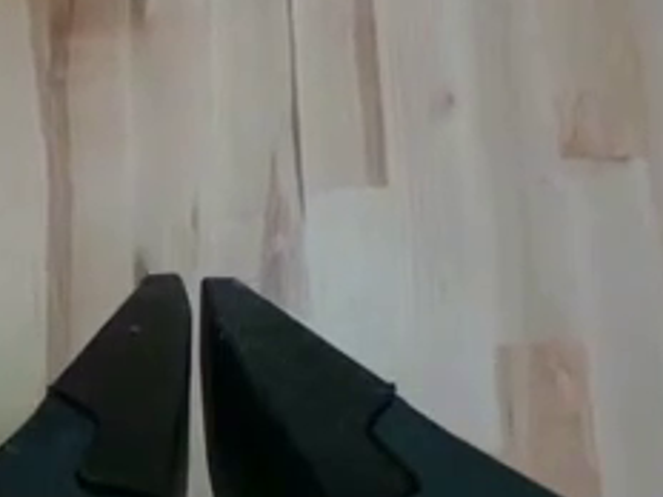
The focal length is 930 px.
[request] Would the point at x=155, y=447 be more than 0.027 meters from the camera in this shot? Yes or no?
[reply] yes
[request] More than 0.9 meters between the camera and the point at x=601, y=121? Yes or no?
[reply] no
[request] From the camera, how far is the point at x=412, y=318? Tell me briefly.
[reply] Roughly 0.483 meters from the viewpoint.
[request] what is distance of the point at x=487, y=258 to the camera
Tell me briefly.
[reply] Close to 0.494 meters.
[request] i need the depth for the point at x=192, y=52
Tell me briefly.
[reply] Roughly 0.485 meters.
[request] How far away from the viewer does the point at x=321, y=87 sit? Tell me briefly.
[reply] 0.493 meters from the camera.
